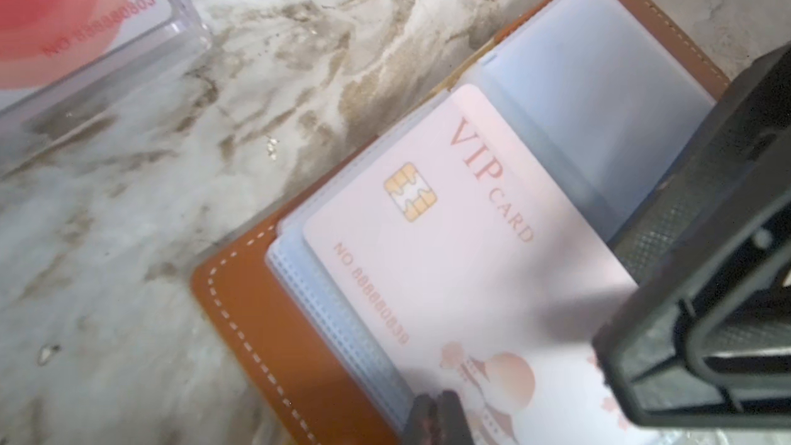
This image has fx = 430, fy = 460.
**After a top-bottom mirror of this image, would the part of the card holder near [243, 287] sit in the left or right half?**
left

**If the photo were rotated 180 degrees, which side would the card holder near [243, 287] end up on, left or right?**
right

